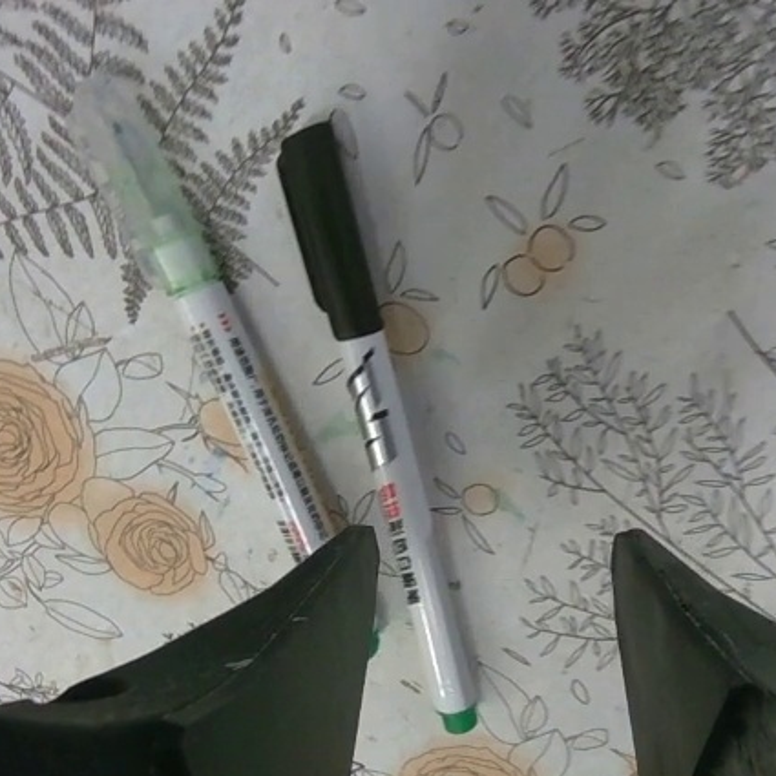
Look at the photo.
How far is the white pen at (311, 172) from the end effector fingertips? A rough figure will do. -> The gap is 0.08 m.
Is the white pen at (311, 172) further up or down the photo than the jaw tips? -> In the photo, the white pen at (311, 172) appears further up.
